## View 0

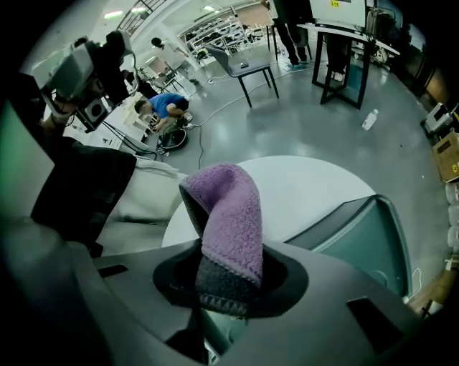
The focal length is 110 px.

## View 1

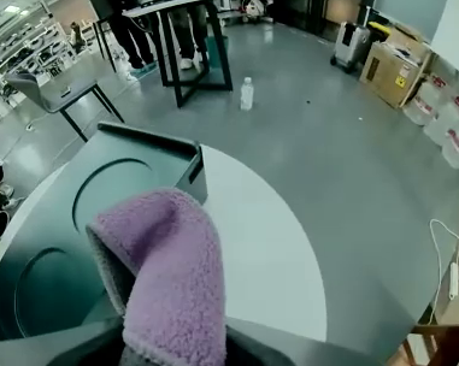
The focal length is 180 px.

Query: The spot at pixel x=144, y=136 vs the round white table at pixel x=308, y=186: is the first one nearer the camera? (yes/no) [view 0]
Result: No.
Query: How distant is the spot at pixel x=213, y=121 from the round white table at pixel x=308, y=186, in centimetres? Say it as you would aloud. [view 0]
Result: One hundred fifty centimetres.
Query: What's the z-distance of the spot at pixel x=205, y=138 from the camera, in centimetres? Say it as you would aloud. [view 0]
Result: One hundred twenty-nine centimetres.
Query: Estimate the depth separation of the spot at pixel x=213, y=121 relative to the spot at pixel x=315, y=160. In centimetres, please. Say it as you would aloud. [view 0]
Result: One hundred seventeen centimetres.
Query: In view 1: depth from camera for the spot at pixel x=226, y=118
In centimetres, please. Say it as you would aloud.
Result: One hundred thirty-five centimetres.
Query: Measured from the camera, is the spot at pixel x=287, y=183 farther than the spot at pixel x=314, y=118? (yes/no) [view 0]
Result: No.
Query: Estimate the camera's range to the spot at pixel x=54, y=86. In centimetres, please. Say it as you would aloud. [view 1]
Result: Two hundred twenty centimetres.
